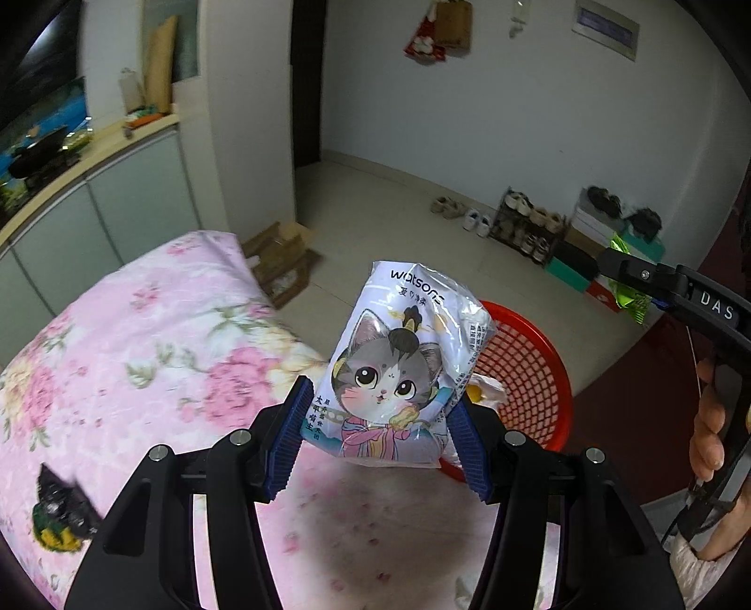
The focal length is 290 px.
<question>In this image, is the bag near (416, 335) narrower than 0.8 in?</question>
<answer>No</answer>
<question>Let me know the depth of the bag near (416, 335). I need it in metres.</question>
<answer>0.093 m.</answer>
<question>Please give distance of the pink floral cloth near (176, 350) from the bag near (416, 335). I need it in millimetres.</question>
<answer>The distance is about 239 mm.</answer>
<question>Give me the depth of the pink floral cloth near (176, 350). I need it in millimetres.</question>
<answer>223 mm, roughly.</answer>
